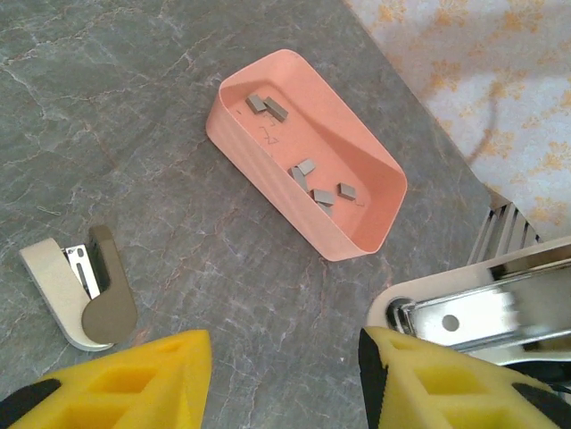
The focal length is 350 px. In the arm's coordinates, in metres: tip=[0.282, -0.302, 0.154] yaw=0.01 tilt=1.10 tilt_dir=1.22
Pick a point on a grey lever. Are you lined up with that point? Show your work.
Grey lever: pixel (81, 296)
Spot straight below the gripper: (144, 384)
Gap right in the picture ~ -0.045 m
Gap up in the picture ~ 0.036 m
Picture right, in the arm's axes = (cos(yaw), sin(yaw)) = (cos(0.01), sin(0.01)) = (1.000, 0.010)
Picture up, in the arm's axes = (-sin(yaw), cos(yaw)) = (-0.010, 1.000)
Move = gap right * picture right + gap up * picture up = -0.045 * (1.000, 0.010) + 0.036 * (-0.010, 1.000) = (-0.045, 0.036) m
New position = tip + move = (0.282, -0.302) + (-0.045, 0.036) = (0.237, -0.266) m
Distance to move = sqrt((-0.045)**2 + 0.036**2) = 0.058 m
Lined up (within 0.02 m)? 0.058 >= 0.02, so no
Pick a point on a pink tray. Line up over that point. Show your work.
Pink tray: pixel (260, 171)
Spot straight below the gripper: (144, 384)
Gap right in the picture ~ 0.052 m
Gap up in the picture ~ 0.153 m
Picture right, in the arm's axes = (cos(yaw), sin(yaw)) = (cos(0.01), sin(0.01)) = (1.000, 0.010)
Picture up, in the arm's axes = (-sin(yaw), cos(yaw)) = (-0.010, 1.000)
Move = gap right * picture right + gap up * picture up = 0.052 * (1.000, 0.010) + 0.153 * (-0.010, 1.000) = (0.050, 0.154) m
New position = tip + move = (0.282, -0.302) + (0.050, 0.154) = (0.332, -0.148) m
Distance to move = sqrt(0.050**2 + 0.154**2) = 0.162 m
Lined up to begin with (within 0.02 m)? 0.162 >= 0.02, so no
